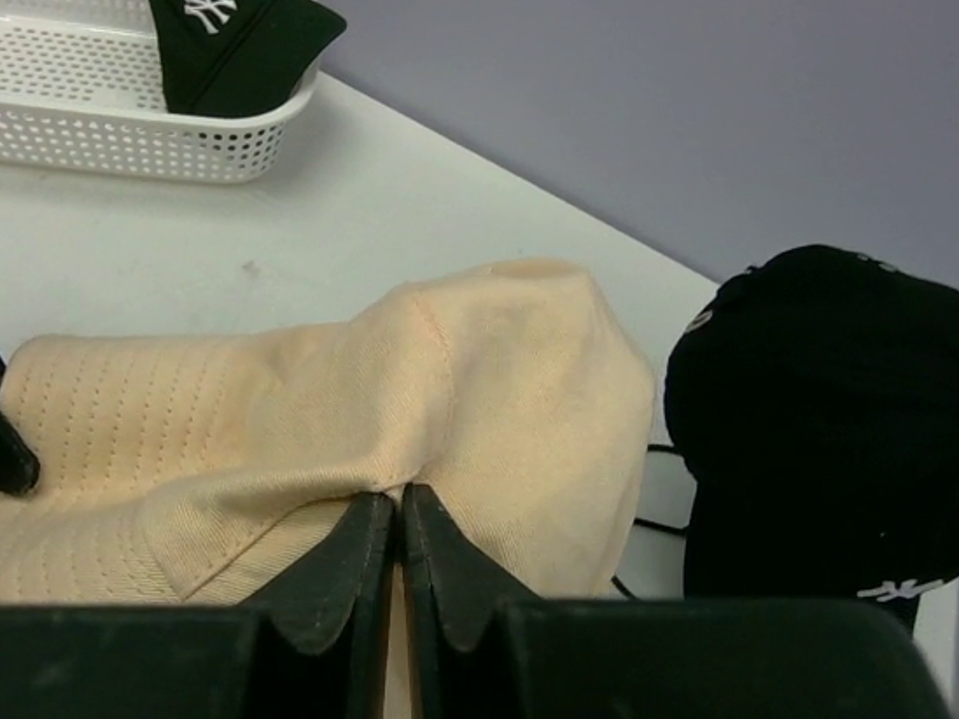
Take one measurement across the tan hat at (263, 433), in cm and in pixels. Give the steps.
Real span ≈ 17.2 cm
Endpoints: (25, 438), (648, 426)
Span in the image = √((648 − 25)² + (438 − 426)²) = 623 px
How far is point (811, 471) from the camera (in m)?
0.318
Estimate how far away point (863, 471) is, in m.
0.304
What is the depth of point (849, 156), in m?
0.526
